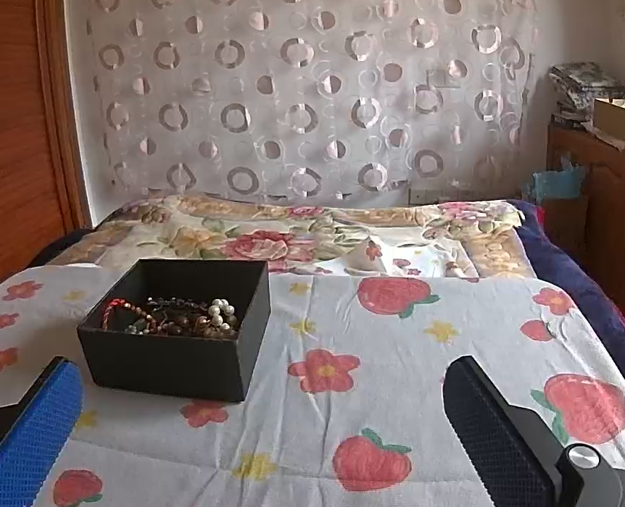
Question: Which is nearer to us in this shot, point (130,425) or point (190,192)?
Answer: point (130,425)

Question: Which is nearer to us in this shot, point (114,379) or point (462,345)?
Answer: point (114,379)

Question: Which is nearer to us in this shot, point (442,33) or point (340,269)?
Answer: point (340,269)

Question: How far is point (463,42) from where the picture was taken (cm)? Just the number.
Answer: 187.2

